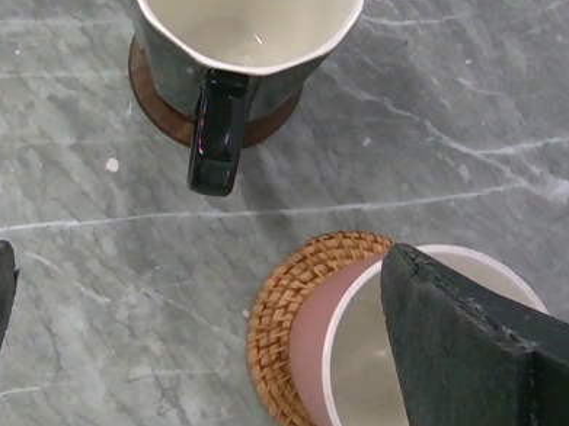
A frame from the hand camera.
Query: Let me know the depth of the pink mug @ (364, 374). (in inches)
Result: approximately 12.5 inches
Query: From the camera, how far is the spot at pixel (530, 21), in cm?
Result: approximately 36.2 centimetres
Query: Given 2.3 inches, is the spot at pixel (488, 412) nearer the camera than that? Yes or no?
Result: no
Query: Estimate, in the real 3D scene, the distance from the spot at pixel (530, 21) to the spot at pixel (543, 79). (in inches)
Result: approximately 1.4 inches
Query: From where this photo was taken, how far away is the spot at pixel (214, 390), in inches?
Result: approximately 11.9 inches
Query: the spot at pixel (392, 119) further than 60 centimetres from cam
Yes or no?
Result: no
